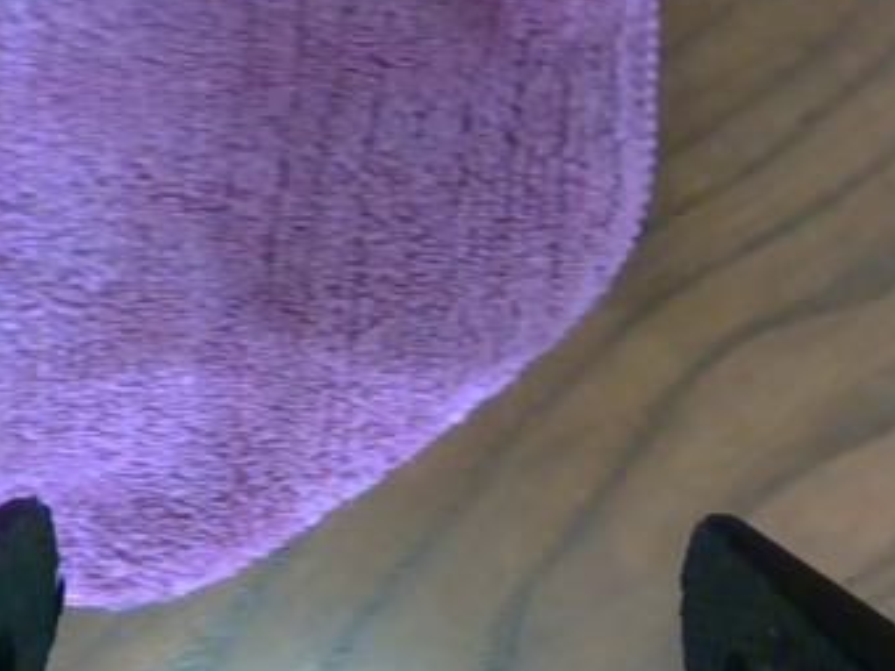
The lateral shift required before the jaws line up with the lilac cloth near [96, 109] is 4.2 cm left.
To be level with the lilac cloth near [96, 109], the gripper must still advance 5.8 cm.
